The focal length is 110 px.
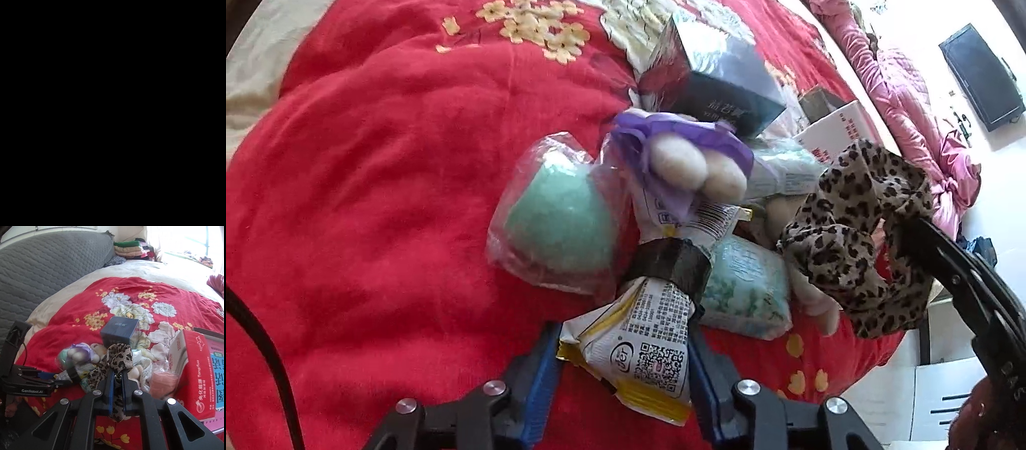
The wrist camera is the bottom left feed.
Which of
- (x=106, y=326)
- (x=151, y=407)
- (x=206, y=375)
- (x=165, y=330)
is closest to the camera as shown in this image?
(x=151, y=407)

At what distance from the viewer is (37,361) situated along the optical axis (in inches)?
10.85

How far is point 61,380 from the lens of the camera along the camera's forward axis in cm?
17.8

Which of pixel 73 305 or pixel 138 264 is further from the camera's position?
pixel 138 264

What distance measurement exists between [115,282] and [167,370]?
57.2 cm

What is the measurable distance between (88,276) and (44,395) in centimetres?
93.9

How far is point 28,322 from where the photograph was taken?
1.452 ft

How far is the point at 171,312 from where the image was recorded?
364mm

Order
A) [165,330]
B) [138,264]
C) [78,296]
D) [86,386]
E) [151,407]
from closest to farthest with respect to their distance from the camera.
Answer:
[151,407]
[86,386]
[165,330]
[78,296]
[138,264]

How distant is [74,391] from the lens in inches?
8.02

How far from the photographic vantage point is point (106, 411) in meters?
0.06

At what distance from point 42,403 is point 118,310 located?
402 millimetres

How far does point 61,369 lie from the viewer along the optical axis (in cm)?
24.0

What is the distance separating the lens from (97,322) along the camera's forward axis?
36.1cm

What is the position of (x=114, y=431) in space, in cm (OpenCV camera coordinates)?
(0.1, 17.1, 14.0)

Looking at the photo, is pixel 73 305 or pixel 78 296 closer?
pixel 73 305

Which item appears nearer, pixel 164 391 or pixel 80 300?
pixel 164 391

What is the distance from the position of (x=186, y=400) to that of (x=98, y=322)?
33.3 centimetres

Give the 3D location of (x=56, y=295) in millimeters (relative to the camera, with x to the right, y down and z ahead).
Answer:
(-376, -288, 602)

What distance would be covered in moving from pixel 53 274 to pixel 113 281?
0.45 metres

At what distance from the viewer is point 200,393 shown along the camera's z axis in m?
0.10

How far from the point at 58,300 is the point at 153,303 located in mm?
501

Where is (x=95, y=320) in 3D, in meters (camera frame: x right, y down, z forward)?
(-0.059, -0.063, 0.372)
